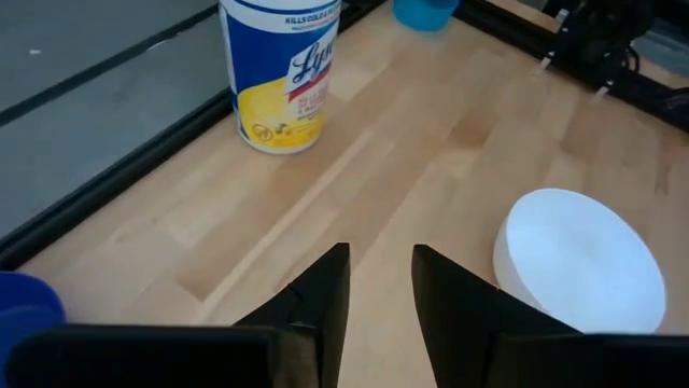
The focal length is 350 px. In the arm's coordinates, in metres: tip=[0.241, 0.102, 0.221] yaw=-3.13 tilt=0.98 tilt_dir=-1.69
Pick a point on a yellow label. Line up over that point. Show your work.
Yellow label: pixel (265, 111)
Spot straight below the gripper: (310, 376)
Error right in the picture ≈ -0.066 m
Error up in the picture ≈ 0.232 m
Picture right, in the arm's axes = (cos(yaw), sin(yaw)) = (cos(-3.13), sin(-3.13)) = (-1.000, -0.012)
Picture up, in the arm's axes = (-sin(yaw), cos(yaw)) = (0.012, -1.000)
Move = error right × picture right + error up × picture up = -0.066 × (-1.000, -0.012) + 0.232 × (0.012, -1.000) = (0.069, -0.231) m
Goal = tip + move = (0.241, 0.102) + (0.069, -0.231) = (0.310, -0.129) m
Length of the move = √(0.069² + (-0.231)²) = 0.241 m
Already lined up (within 0.02 m)? 0.241 ≥ 0.02, so no
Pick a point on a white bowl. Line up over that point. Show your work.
White bowl: pixel (582, 259)
Spot straight below the gripper: (310, 376)
Error right in the picture ≈ 0.294 m
Error up in the picture ≈ 0.120 m
Picture right, in the arm's axes = (cos(yaw), sin(yaw)) = (cos(-3.13), sin(-3.13)) = (-1.000, -0.012)
Picture up, in the arm's axes = (-sin(yaw), cos(yaw)) = (0.012, -1.000)
Move = error right × picture right + error up × picture up = 0.294 × (-1.000, -0.012) + 0.120 × (0.012, -1.000) = (-0.293, -0.124) m
Goal = tip + move = (0.241, 0.102) + (-0.293, -0.124) = (-0.052, -0.022) m
Length of the move = √((-0.293)² + (-0.124)²) = 0.318 m
Already lined up (within 0.02 m)? 0.318 ≥ 0.02, so no
